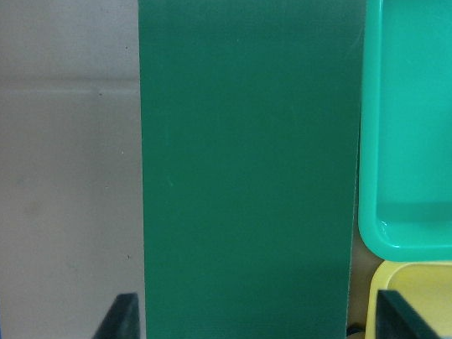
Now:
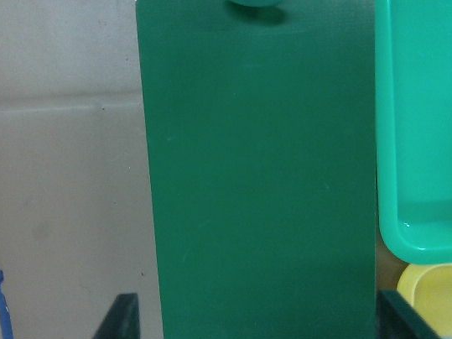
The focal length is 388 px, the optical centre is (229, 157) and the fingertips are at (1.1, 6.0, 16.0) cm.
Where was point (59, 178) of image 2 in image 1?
[53, 158]
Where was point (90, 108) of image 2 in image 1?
[87, 93]
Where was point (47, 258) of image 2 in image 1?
[36, 236]
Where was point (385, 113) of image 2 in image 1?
[370, 115]
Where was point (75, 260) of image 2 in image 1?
[64, 239]
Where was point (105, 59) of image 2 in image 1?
[105, 45]
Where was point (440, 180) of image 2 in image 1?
[419, 183]
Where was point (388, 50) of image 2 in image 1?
[377, 56]
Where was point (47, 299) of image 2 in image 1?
[34, 276]
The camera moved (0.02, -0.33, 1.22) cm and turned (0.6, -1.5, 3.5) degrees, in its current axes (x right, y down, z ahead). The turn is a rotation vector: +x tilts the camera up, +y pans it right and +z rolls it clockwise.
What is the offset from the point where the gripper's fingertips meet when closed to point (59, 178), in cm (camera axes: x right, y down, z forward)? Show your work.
Same point in image 1: (53, 158)
Lens distortion: small
Corrected for the turn = (53, 158) rotated by (-0.6, 1.5, -3.5) degrees = (66, 172)
Parallax in x = 66 - 59 = 7 px, too small to triangulate
Estimated depth ~ 32.9 cm
Right of the camera = (x - centre x) * depth / focal length = (59 - 229) * 32.9 / 388 = -14.4 cm
Down from the camera = (y - centre y) * depth / focal length = (178 - 157) * 32.9 / 388 = 1.8 cm
Offset = (right, down, depth) - fingertips = (-14.4, 1.8, 32.9) - (1.1, 6.0, 16.0) = (-15.5, -4.2, 16.9) cm
Would the fingertips close on that exact spot? no
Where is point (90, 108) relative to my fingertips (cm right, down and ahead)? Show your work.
Same point in image 1: (87, 93)
Lens distortion: small
Corrected for the turn = (87, 93) rotated by (-0.6, 1.5, -3.5) degrees = (95, 106)
Parallax in x = 95 - 90 = 5 px, too small to triangulate
Estimated depth ~ 32.0 cm
Right of the camera = (x - centre x) * depth / focal length = (90 - 229) * 32.0 / 388 = -11.5 cm
Down from the camera = (y - centre y) * depth / focal length = (108 - 157) * 32.0 / 388 = -4.0 cm
Offset = (right, down, depth) - fingertips = (-11.5, -4.0, 32.0) - (1.1, 6.0, 16.0) = (-12.6, -10.0, 16.0) cm
Would the fingertips close on that exact spot? no
